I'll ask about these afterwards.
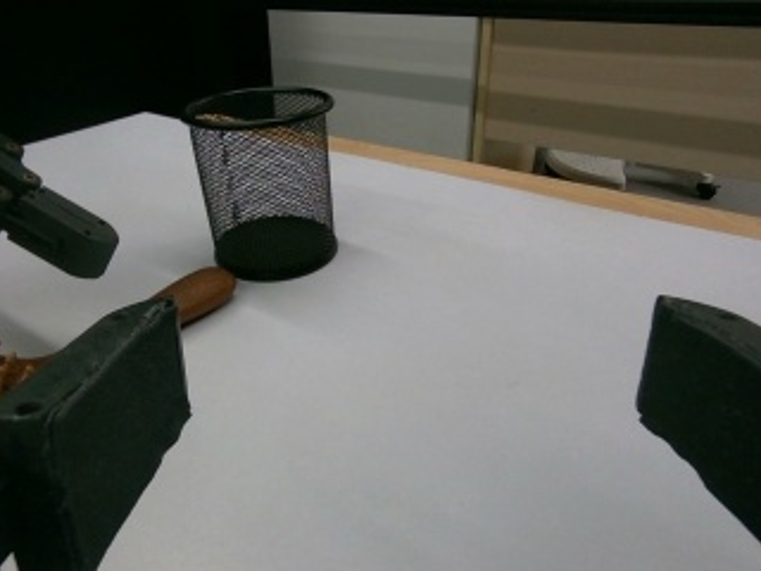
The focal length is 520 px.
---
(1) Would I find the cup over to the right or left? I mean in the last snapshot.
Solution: Left
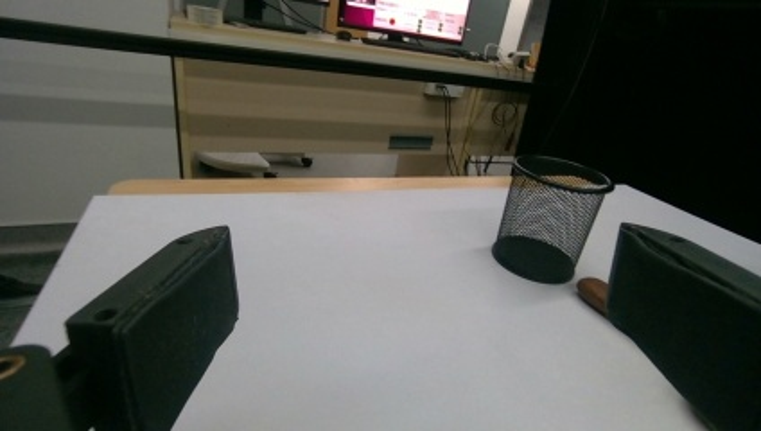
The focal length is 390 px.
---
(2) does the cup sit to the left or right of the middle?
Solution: Right
